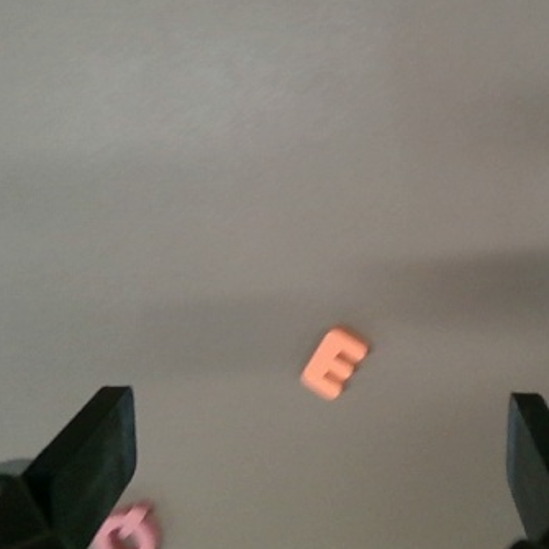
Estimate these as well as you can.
### find the forward offset of the pink letter @ (x=125, y=535) from the fingertips along the approach axis
[cm]
Approx. 15.8 cm

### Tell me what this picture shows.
An orange letter E lies on a plain grey surface between two dark gripper fingers, with a pink object partly hidden by the left finger.

### How much lateral travel brings the tool tip in line with the pink letter @ (x=125, y=535)? [cm]
11.6 cm left

### In the camera on the hand, the pink letter @ (x=125, y=535) is how much up or down from the gripper center line? [cm]
13.9 cm down

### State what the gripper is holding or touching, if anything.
The gripper is open and doesn't appear to be holding anything.

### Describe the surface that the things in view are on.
A plain, smooth grey surface

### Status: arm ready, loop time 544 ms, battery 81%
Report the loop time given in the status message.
544 ms

